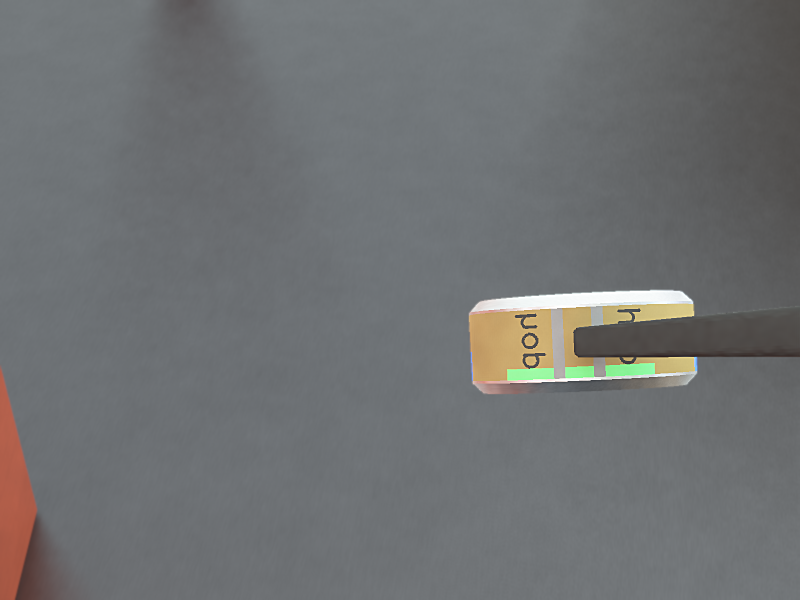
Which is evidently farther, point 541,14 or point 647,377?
point 541,14

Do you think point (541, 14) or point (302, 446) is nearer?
point (302, 446)

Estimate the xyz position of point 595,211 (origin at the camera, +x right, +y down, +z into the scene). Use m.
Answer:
(0.303, -0.137, 2.229)

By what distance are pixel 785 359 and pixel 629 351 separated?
154.1 cm

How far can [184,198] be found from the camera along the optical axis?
7.441 feet

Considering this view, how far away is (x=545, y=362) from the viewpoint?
20.16 inches

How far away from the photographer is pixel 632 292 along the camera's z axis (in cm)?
51.5

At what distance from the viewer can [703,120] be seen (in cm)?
242.4

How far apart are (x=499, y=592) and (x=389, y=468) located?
9.27 inches

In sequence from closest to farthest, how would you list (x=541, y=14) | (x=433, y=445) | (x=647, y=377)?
1. (x=647, y=377)
2. (x=433, y=445)
3. (x=541, y=14)

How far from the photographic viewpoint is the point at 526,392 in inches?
20.48

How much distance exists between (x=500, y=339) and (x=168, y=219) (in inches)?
69.00

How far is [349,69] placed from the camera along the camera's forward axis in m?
2.57

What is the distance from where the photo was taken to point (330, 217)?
2225 millimetres

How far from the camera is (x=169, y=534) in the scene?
173.5cm

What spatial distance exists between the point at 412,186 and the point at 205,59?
0.55 metres

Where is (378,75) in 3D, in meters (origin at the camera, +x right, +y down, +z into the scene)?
(-0.038, -0.398, 2.549)

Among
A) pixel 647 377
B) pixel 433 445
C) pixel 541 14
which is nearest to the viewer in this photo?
pixel 647 377

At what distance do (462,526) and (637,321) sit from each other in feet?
4.12

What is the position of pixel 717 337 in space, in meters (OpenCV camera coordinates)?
(0.104, 0.012, 0.470)

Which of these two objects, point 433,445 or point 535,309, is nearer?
point 535,309

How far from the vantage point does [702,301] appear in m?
2.06

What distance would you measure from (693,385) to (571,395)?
0.17 m
